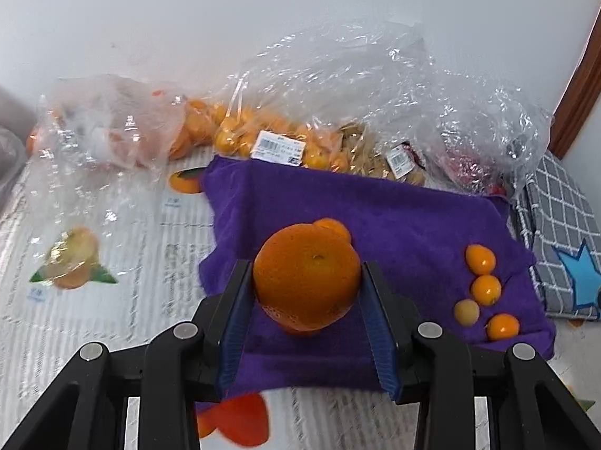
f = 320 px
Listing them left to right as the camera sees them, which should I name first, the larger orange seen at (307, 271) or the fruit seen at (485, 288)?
the larger orange
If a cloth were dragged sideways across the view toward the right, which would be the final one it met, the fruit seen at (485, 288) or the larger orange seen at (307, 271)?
the fruit
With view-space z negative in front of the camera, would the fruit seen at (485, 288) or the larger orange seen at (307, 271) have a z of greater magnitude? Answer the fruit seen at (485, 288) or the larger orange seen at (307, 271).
the fruit
